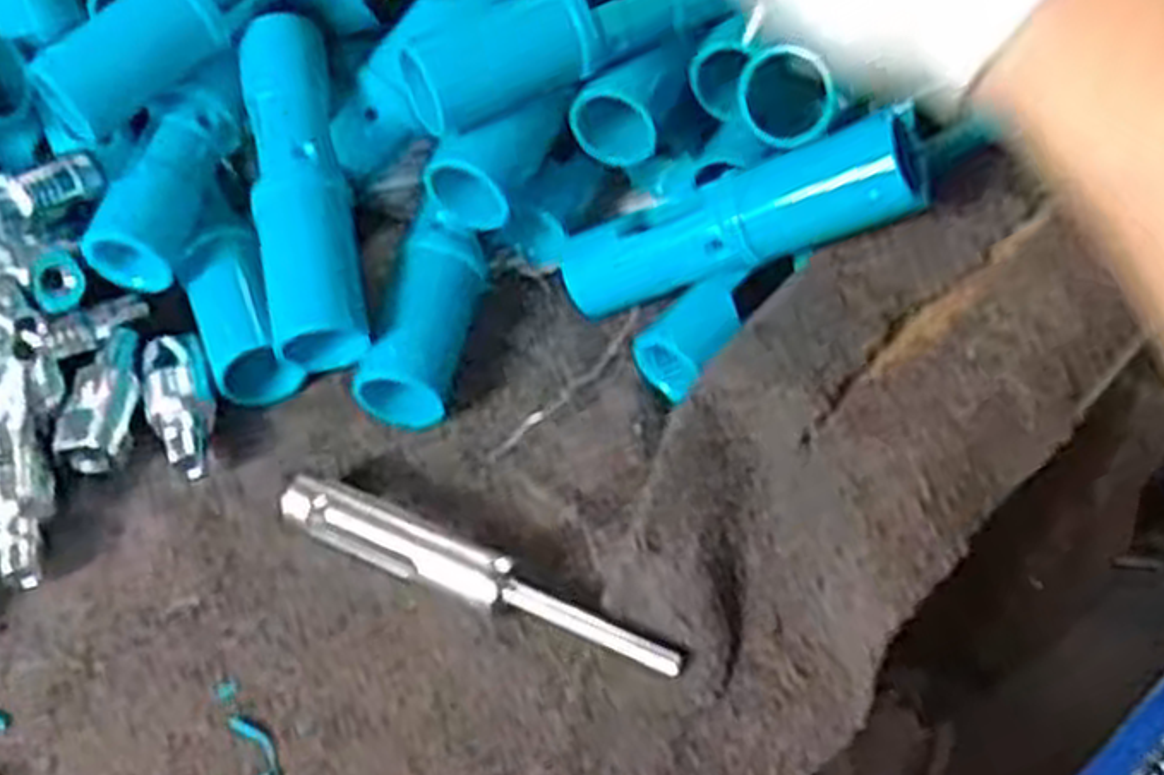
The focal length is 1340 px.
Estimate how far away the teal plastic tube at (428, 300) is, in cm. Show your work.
Edges: (462, 228), (388, 426)
Physical size parallel to the image plane ≈ 6.9 cm
Size in the image = sqrt((462 - 388)^2 + (426 - 228)^2) = 211 px
Distance = focal length * physical size / size in the image = 1340 * 6.9 / 211 = 43.8 cm
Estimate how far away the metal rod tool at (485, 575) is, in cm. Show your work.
Edges: (283, 490), (684, 672)
Physical size parallel to the image plane ≈ 13.1 cm
Size in the image = sqrt((684 - 283)^2 + (672 - 490)^2) = 440 px
Distance = focal length * physical size / size in the image = 1340 * 13.1 / 440 = 39.9 cm
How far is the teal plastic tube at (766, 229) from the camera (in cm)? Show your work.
Edges: (566, 293), (920, 155)
Physical size parallel to the image plane ≈ 12.0 cm
Size in the image = sqrt((920 - 566)^2 + (293 - 155)^2) = 380 px
Distance = focal length * physical size / size in the image = 1340 * 12.0 / 380 = 42.3 cm
